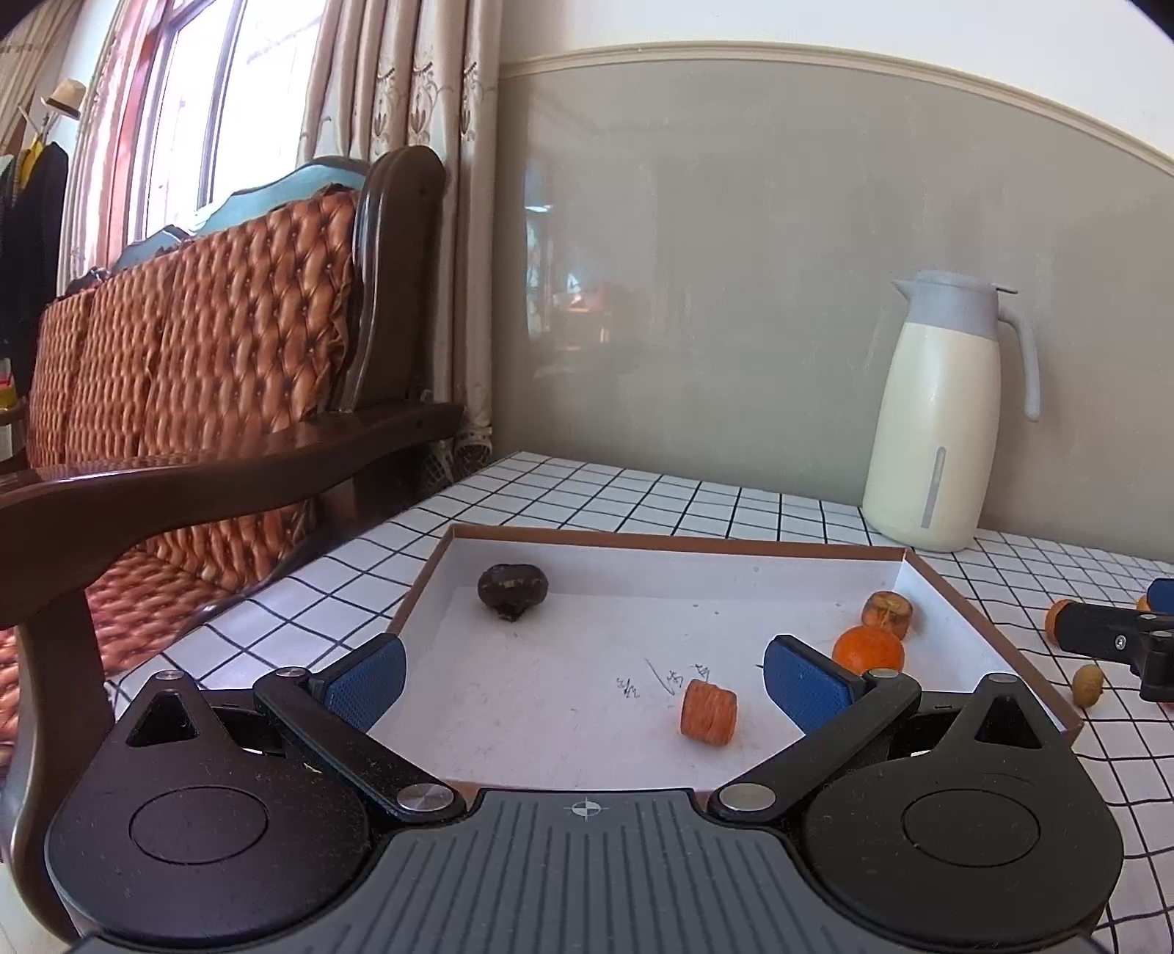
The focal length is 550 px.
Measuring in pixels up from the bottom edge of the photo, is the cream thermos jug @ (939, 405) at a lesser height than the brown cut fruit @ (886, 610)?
no

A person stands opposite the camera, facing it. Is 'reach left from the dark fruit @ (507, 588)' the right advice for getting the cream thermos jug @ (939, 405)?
yes

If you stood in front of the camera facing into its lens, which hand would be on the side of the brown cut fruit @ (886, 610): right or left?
left

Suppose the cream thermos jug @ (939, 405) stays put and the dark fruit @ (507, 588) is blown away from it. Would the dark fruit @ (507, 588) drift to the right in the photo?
no

